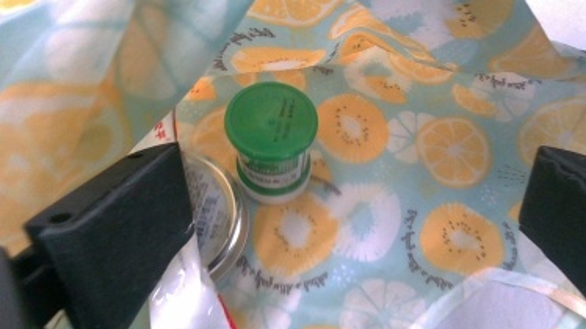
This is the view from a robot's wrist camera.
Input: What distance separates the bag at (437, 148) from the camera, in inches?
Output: 8.4 inches
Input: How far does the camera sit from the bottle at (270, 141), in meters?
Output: 0.146 meters
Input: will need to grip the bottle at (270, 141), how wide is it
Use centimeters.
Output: 3.5 centimeters
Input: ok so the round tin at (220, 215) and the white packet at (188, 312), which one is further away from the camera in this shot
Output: The round tin
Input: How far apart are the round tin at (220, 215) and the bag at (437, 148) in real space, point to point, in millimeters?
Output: 135 millimeters
